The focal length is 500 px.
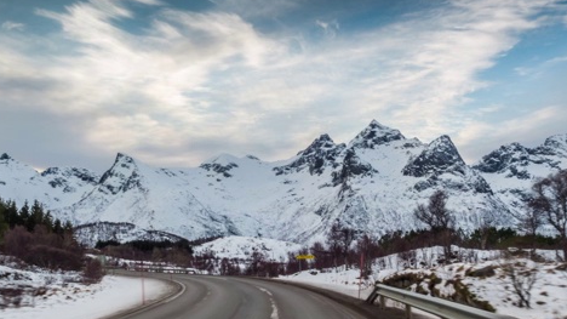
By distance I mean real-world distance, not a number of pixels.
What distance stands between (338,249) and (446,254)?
95.8ft

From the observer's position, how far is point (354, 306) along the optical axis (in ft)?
61.0

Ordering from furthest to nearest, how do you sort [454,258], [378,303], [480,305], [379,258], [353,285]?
1. [379,258]
2. [454,258]
3. [353,285]
4. [378,303]
5. [480,305]

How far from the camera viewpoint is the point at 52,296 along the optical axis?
22447mm

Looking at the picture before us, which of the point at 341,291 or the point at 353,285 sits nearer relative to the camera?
the point at 341,291

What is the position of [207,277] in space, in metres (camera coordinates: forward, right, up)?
(52.22, -7.92, -12.35)

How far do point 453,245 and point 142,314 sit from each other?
5547 cm

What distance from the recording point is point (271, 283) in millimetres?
37352

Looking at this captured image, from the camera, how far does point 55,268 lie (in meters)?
56.6

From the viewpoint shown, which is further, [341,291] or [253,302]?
[341,291]

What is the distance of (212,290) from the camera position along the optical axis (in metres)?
29.2

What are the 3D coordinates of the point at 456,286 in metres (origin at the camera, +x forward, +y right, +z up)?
(18.00, 6.38, -4.70)

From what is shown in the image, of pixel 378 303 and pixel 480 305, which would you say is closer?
pixel 480 305

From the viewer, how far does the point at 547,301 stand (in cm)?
1456

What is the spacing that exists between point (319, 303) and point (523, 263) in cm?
782

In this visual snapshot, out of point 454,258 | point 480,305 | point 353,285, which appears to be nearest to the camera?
point 480,305

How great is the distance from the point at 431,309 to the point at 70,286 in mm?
25192

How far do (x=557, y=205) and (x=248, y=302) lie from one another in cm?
3887

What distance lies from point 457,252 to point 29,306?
1626 inches

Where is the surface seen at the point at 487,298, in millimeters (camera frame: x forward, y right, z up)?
(15970, 6720, -4585)

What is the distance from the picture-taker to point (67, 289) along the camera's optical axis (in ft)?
90.9

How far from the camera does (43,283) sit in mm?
31112

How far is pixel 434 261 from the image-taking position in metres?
52.8
